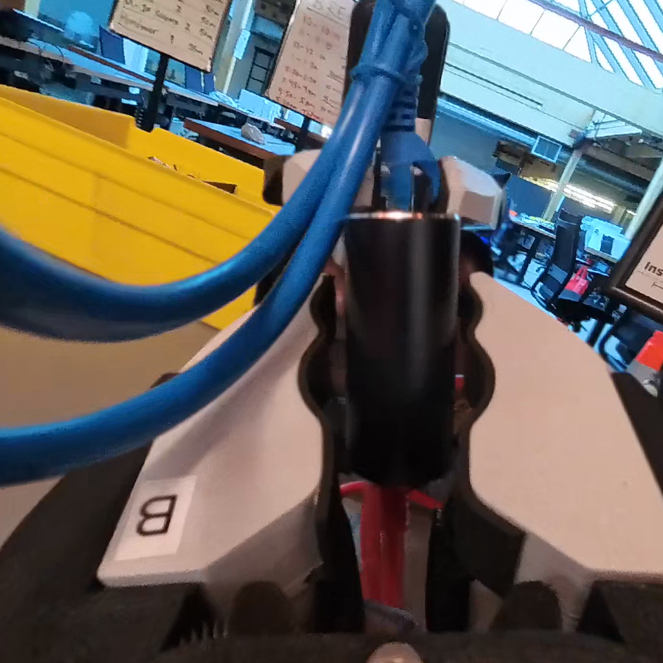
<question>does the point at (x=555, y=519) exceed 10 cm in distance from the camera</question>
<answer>No</answer>
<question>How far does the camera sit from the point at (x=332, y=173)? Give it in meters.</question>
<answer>The point at (x=332, y=173) sits about 0.095 m away.</answer>
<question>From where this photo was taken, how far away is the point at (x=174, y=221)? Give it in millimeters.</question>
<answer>Looks like 388 mm.</answer>
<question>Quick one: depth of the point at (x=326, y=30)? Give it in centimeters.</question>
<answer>About 137.8 cm.</answer>
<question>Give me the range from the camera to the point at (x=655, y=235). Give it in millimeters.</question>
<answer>Maybe 632 mm.</answer>
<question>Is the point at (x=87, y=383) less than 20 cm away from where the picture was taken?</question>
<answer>No</answer>
